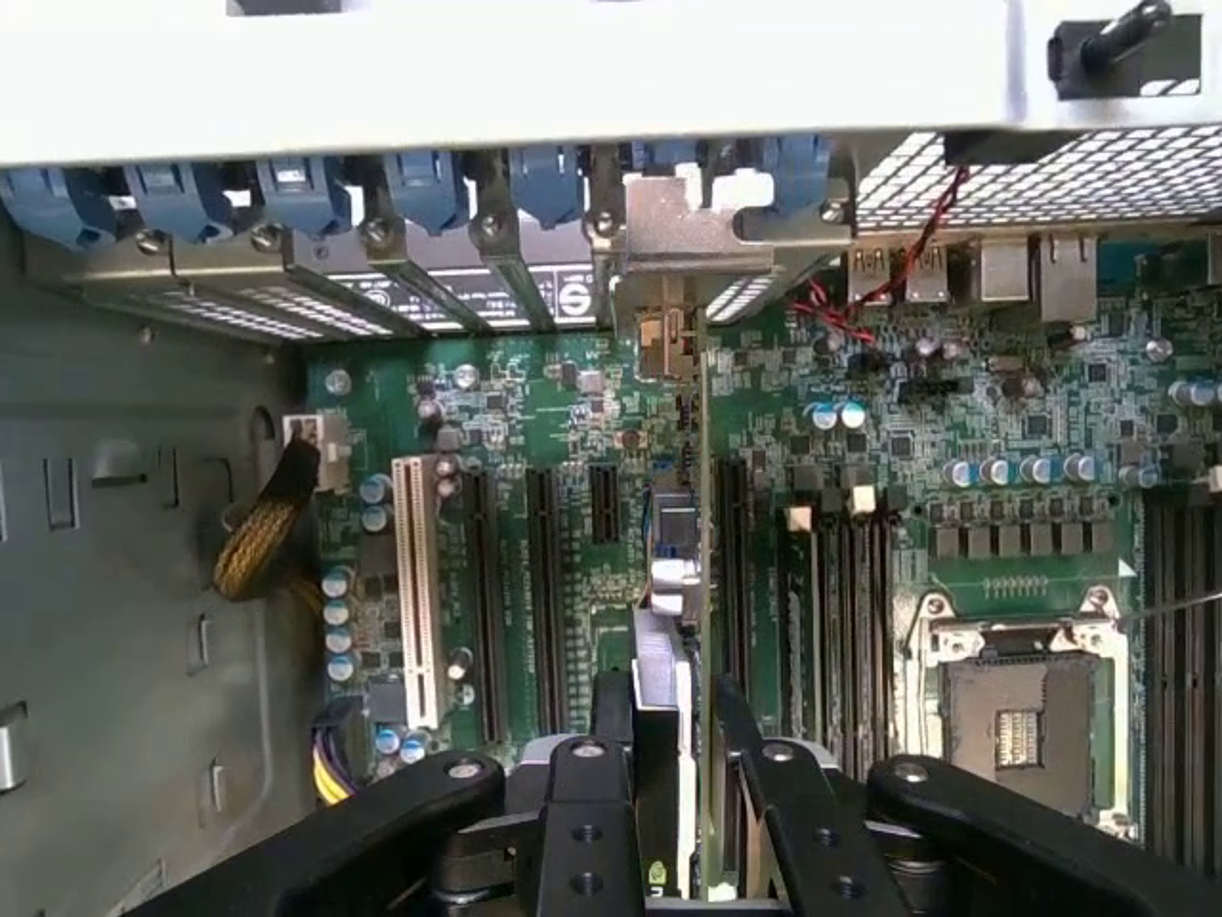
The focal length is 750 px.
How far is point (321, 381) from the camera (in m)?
0.244
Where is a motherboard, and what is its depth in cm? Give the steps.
Location: (892, 507)
Opposite edges: (319, 540), (1148, 540)
Size in the image = 1148 - 319 = 829 px
True size: about 27.6 cm
Distance = focal length * true size / size in the image = 750 * 27.6 / 829 = 25.0 cm
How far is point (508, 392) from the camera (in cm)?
24.5
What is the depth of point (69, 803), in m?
0.141
